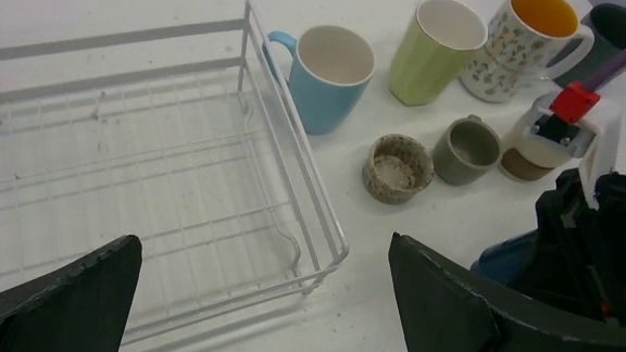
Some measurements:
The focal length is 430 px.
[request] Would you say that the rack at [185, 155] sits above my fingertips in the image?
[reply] Yes.
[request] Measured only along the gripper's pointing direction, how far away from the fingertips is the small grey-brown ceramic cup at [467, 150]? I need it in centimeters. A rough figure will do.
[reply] It's 30 centimeters.
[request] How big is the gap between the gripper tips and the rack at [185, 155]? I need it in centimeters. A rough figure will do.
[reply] About 33 centimeters.
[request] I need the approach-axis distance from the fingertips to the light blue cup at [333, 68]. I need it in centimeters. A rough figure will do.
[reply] Around 33 centimeters to go.
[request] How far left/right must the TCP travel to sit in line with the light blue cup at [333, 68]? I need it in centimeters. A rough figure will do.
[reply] Best guess: 6 centimeters right.
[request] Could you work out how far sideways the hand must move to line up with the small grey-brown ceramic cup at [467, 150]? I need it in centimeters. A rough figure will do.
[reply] From here, 23 centimeters right.
